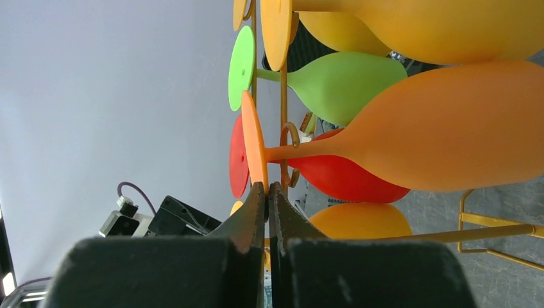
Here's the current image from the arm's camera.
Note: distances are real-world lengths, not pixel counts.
the point at 441,207 to the point at 96,20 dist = 91 centimetres
the point at 509,135 to the point at 461,220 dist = 31 centimetres
the point at 151,22 to the point at 495,248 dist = 90 centimetres
depth of the point at 495,248 = 36 centimetres
farther from camera (the point at 96,20 vs the point at 441,207) = The point at 96,20
the point at 151,22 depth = 77 centimetres
